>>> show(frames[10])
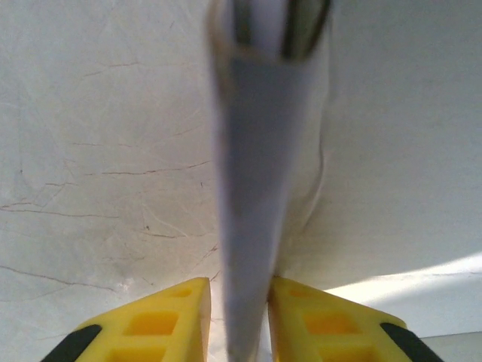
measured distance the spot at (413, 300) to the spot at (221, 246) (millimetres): 89
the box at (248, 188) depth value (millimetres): 103
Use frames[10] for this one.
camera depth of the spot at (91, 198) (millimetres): 98
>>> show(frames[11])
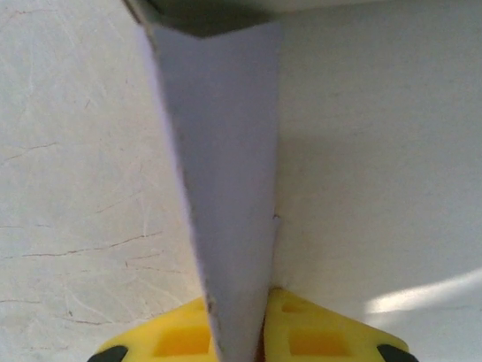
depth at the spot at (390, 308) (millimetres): 112
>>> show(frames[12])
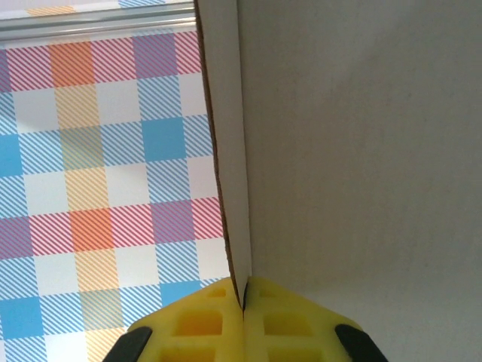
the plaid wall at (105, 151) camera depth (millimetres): 622
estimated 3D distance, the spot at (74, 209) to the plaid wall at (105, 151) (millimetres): 142
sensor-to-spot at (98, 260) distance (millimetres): 632
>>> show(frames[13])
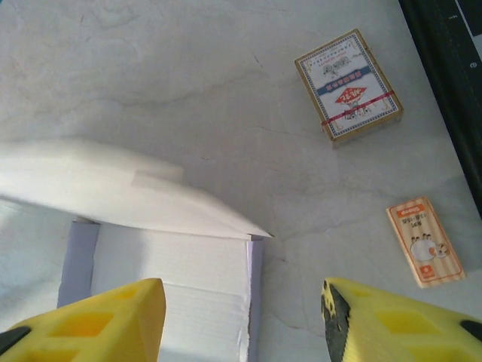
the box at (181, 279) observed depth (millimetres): 287
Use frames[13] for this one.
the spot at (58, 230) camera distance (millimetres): 359
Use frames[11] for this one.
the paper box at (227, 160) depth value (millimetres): 66
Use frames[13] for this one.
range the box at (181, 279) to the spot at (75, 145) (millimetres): 227
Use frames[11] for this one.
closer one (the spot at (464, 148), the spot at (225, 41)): spot at (225, 41)
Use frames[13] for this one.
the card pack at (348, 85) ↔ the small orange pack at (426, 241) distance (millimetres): 135
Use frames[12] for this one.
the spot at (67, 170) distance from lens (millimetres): 623
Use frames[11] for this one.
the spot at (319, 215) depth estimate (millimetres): 111
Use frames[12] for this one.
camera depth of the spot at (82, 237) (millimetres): 629
